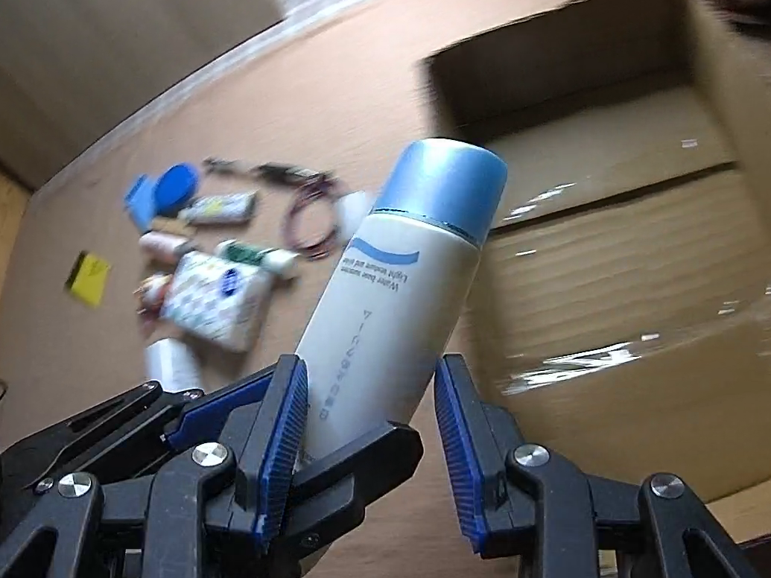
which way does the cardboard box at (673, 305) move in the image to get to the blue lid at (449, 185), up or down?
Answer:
up
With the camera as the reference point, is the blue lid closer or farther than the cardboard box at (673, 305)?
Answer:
closer
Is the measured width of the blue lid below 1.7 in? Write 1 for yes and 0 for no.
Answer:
1
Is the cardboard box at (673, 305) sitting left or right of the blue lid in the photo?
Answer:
right
